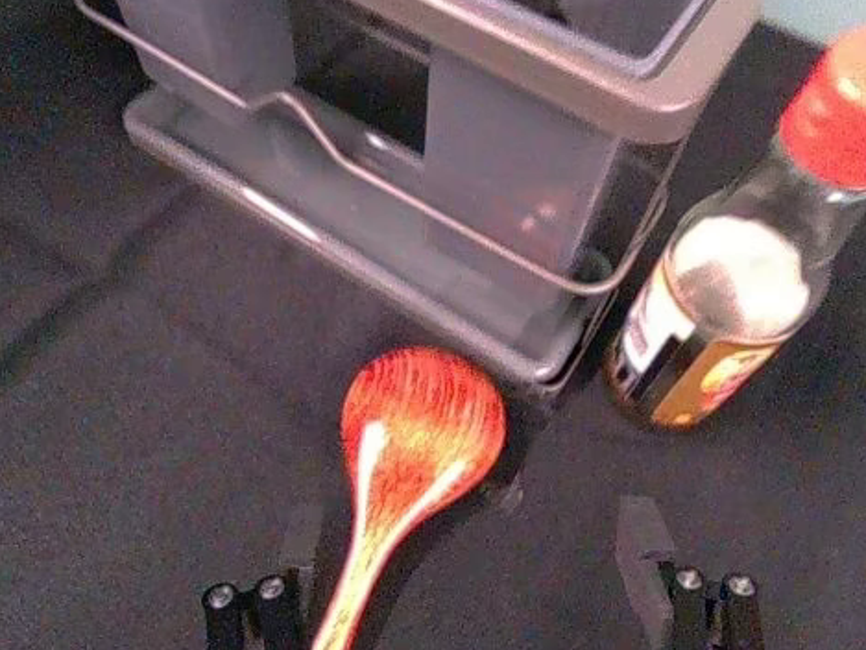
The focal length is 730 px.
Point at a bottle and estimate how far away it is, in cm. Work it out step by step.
Location: (743, 272)
Edges: (731, 185), (829, 269)
Apparent size = √((829 - 731)² + (269 - 185)²) = 129 px
Actual size ≈ 3.5 cm
Distance = focal length · actual size / apparent size = 730 · 3.5 / 129 = 19.8 cm
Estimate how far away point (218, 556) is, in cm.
26.2
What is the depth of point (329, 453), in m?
0.282
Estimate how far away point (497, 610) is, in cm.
25.8
